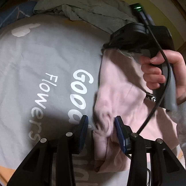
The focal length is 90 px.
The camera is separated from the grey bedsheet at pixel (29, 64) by 11.7 cm.
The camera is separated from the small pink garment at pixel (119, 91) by 15.1 cm.
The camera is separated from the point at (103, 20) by 38.2 cm.
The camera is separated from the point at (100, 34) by 32.7 cm.
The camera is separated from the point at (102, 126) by 10.7 cm.
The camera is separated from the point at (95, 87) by 15.0 cm.
